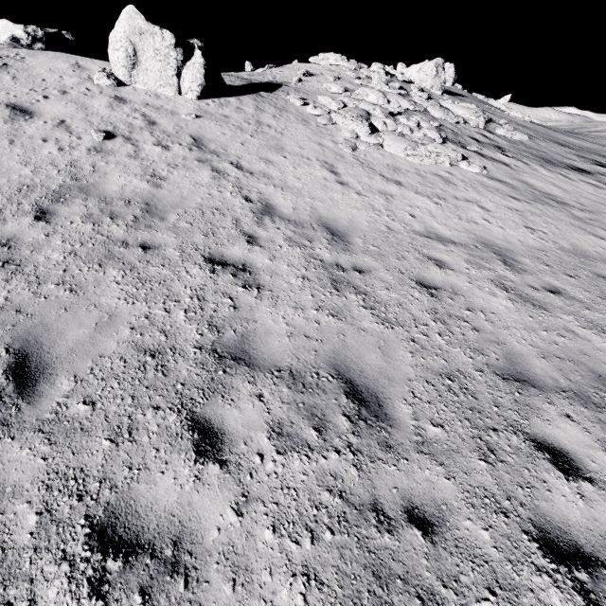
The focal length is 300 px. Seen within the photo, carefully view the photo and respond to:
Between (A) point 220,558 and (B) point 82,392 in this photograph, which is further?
(B) point 82,392

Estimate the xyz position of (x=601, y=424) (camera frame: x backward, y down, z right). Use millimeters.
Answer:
(-4023, 1616, 3967)

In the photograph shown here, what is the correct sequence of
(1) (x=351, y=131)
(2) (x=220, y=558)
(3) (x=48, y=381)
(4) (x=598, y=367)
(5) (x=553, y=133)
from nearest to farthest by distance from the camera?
1. (2) (x=220, y=558)
2. (3) (x=48, y=381)
3. (4) (x=598, y=367)
4. (1) (x=351, y=131)
5. (5) (x=553, y=133)

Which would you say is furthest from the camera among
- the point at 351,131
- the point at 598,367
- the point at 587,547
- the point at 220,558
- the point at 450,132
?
the point at 450,132

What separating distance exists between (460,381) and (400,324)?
4.07ft

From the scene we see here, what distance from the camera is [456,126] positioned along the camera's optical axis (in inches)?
634

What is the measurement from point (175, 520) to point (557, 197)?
569 inches

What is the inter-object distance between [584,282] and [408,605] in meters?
7.57

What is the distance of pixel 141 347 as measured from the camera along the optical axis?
411 centimetres

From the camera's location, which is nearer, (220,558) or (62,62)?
(220,558)

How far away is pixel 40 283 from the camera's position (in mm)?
4734

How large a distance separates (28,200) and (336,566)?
27.5 ft

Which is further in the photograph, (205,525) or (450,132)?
(450,132)

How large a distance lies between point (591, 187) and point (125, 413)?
1781 cm

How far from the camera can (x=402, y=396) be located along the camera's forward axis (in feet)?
13.2

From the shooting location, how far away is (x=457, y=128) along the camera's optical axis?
15.9 m

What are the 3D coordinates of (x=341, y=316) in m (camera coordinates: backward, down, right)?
(-5.05, 0.23, 0.64)

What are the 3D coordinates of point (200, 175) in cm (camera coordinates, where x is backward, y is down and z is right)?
(-810, -341, -275)

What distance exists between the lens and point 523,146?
1616cm

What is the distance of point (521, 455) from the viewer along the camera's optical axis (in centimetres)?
360

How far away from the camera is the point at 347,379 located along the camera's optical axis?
13.5 feet

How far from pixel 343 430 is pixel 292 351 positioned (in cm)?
129

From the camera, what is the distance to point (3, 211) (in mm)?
5957
